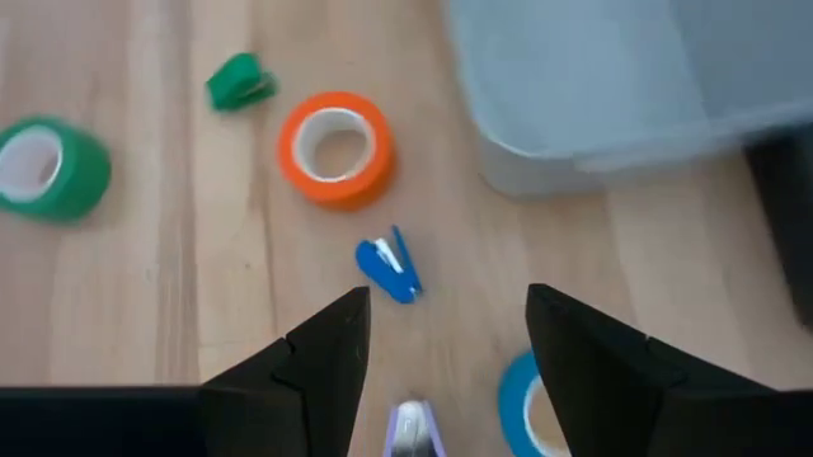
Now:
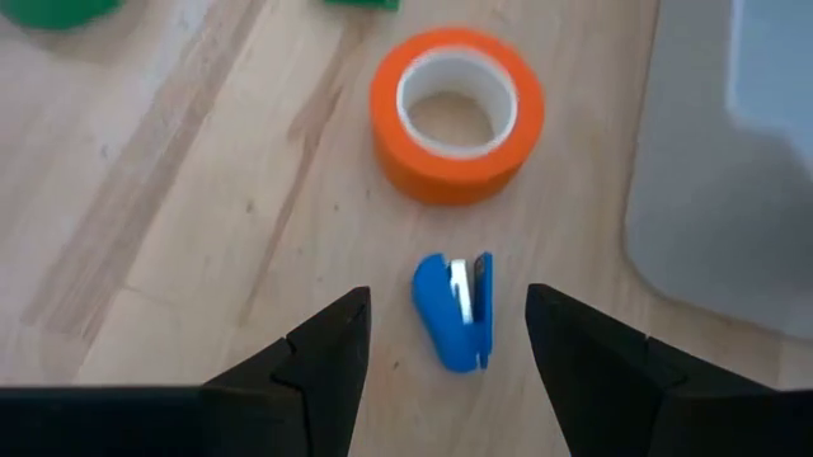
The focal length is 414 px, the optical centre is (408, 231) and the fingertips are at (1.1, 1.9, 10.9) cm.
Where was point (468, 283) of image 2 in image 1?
[391, 249]
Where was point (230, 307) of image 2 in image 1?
[264, 329]
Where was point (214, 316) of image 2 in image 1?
[258, 338]
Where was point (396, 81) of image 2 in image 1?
[291, 151]
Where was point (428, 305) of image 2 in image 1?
[371, 271]
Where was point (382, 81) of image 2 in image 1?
[283, 154]
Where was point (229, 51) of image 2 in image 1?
[188, 175]
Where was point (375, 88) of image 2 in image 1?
[281, 160]
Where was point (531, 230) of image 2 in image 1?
[419, 197]
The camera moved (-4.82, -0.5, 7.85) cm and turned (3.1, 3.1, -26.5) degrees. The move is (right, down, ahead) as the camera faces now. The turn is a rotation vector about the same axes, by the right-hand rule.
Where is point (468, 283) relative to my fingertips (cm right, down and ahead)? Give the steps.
Match in image 1: (391, 249)
Lens distortion: small
With the camera's turn undone = (391, 249) rotated by (-3.1, -3.1, 26.5) degrees = (358, 256)
Shift in x = 358 - 468 = -110 px
Pixels from centre = 358 - 408 = -50 px
Depth = (focal length · move right - pixels from centre · move ahead) / shift = (414 · (-4.82) - (-50) · 7.85) / (-110) = (-1995.48 - (-392.5)) / (-110) = -1602.98 / (-110) = 14.6 cm
Right of the camera = (x - centre x) · depth / focal length = (468 - 408) · 14.6 / 414 = 2.1 cm
Down from the camera = (y - centre y) · depth / focal length = (283 - 231) · 14.6 / 414 = 1.8 cm
From the fingertips = (right, down, depth) - fingertips = (2.1, 1.8, 14.6) - (1.1, 1.9, 10.9) = (1.0, -0.1, 3.7) cm
Between the fingers? no
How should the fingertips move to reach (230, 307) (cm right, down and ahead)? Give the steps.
Match in image 1: (264, 329)
Lens distortion: small
With the camera's turn undone = (264, 329) rotated by (-3.1, -3.1, 26.5) degrees = (203, 272)
Shift in y = 272 - 307 = -35 px
Pixels from centre = 272 - 231 = 41 px
Depth = (focal length · move down - pixels from centre · move ahead) / shift = (414 · (-0.5) - 41 · 7.85) / (-35) = (-207 - 321.85) / (-35) = -528.85 / (-35) = 15.1 cm
Right of the camera = (x - centre x) · depth / focal length = (230 - 408) · 15.1 / 414 = -6.5 cm
Down from the camera = (y - centre y) · depth / focal length = (307 - 231) · 15.1 / 414 = 2.8 cm
From the fingertips = (right, down, depth) - fingertips = (-6.5, 2.8, 15.1) - (1.1, 1.9, 10.9) = (-7.6, 0.9, 4.2) cm
Between the fingers? no
